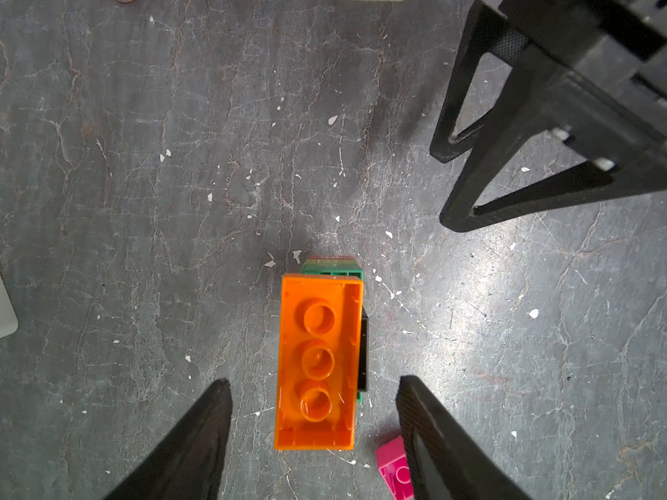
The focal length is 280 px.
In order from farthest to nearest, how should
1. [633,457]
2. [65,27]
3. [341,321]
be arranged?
[633,457], [65,27], [341,321]

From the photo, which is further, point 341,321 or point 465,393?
point 465,393

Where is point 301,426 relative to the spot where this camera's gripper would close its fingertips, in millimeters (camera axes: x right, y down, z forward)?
(-7, 20, 18)

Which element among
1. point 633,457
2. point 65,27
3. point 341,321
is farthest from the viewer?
point 633,457

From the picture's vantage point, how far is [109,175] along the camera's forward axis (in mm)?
235

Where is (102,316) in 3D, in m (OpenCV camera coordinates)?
(-0.213, 0.057, 0.245)

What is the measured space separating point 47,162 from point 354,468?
0.378 m

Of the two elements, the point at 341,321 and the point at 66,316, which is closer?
the point at 341,321

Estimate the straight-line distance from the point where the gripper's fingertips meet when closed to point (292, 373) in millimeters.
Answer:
19

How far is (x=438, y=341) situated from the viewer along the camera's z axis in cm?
24.8

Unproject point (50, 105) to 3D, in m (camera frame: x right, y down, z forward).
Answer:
(-0.255, -0.122, 0.230)

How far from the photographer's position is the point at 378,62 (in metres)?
0.230

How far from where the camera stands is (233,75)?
0.230 meters

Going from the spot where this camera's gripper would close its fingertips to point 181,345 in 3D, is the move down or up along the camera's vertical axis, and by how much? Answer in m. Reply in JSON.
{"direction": "down", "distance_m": 0.034}

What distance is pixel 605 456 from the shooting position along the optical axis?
0.841 feet

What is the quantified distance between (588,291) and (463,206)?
0.611ft

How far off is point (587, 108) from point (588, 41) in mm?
19

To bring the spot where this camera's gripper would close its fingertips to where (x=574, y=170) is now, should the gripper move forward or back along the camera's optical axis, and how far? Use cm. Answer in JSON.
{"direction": "forward", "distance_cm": 2.5}

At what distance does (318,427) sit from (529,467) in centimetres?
24.7

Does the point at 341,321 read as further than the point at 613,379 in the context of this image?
No

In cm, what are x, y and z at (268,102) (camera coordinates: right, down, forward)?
(-5.6, -11.8, 23.2)

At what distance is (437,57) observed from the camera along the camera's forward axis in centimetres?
23.1

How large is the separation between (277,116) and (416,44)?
12.7cm

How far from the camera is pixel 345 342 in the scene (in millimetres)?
114

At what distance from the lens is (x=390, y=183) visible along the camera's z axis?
0.238 m

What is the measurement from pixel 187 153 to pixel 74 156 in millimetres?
106

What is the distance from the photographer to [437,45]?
9.05 inches
